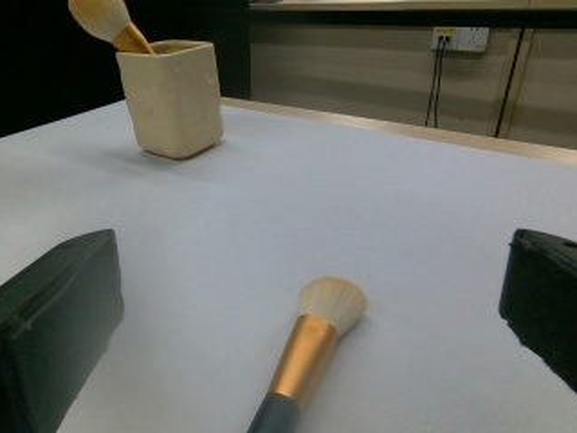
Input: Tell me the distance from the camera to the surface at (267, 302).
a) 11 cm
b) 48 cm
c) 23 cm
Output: c) 23 cm
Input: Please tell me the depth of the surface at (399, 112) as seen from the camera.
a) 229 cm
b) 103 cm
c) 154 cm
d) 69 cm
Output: c) 154 cm
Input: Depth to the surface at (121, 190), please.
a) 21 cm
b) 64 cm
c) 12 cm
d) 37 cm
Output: d) 37 cm
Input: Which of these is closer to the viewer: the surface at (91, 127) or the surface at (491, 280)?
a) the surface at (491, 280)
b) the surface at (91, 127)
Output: a) the surface at (491, 280)
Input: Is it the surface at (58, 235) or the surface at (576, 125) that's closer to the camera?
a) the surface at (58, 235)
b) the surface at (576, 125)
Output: a) the surface at (58, 235)
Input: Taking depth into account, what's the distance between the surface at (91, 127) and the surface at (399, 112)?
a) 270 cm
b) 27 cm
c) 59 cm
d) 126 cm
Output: d) 126 cm
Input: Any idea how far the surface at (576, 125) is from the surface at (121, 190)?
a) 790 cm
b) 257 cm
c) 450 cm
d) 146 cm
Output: d) 146 cm
